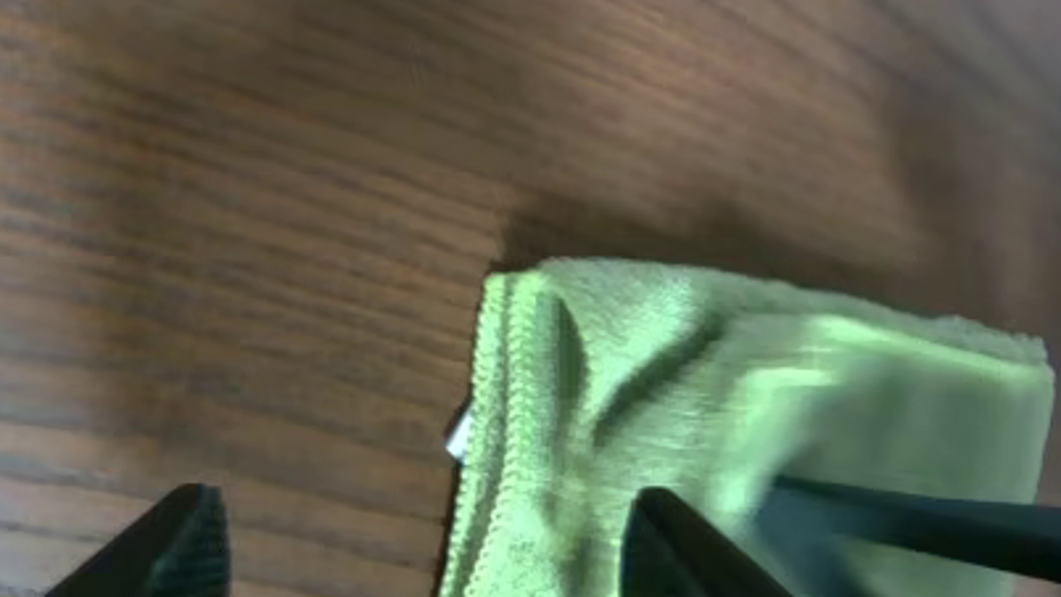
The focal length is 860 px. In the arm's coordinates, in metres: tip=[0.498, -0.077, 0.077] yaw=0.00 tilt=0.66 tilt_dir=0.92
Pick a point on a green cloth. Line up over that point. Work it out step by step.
Green cloth: at (682, 379)
Going straight down, the gripper lands at: (232, 413)
Error right in the picture ≈ 0.090 m
Error up in the picture ≈ 0.006 m
Picture right, in the arm's axes = (cos(yaw), sin(yaw)) = (cos(0.00), sin(0.00)) = (1.000, 0.000)
Picture up, in the arm's axes = (-sin(yaw), cos(yaw)) = (0.000, 1.000)
Move = error right × picture right + error up × picture up = 0.090 × (1.000, 0.000) + 0.006 × (0.000, 1.000) = (0.090, 0.006) m
Goal = tip + move = (0.498, -0.077) + (0.090, 0.006) = (0.588, -0.071) m
Distance to move = √(0.090² + 0.006²) = 0.090 m
Lined up before the move (within 0.02 m)? 0.090 ≥ 0.02, so no
